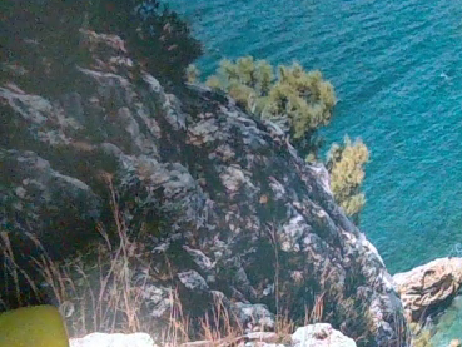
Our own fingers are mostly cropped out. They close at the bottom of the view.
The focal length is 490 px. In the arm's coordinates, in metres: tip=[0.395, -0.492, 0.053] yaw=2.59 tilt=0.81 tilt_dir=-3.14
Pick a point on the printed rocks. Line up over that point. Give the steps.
Printed rocks: at (208, 207)
Where the gripper would land: (217, 291)
Gap right in the image ≈ -0.002 m
Gap up in the image ≈ 0.021 m
Image right, in the arm's axes = (cos(yaw), sin(yaw)) = (cos(2.59), sin(2.59)) = (-0.852, 0.524)
Image up, in the arm's axes = (-sin(yaw), cos(yaw)) = (-0.524, -0.852)
Move = gap right × image right + gap up × image up = -0.002 × (-0.852, 0.524) + 0.021 × (-0.524, -0.852) = (-0.009, -0.019) m
Target = tip + move = (0.395, -0.492) + (-0.009, -0.019) = (0.386, -0.511) m
Distance to move = √((-0.009)² + (-0.019)²) = 0.021 m
Lined up before moving (within 0.02 m)? 0.021 ≥ 0.02, so no
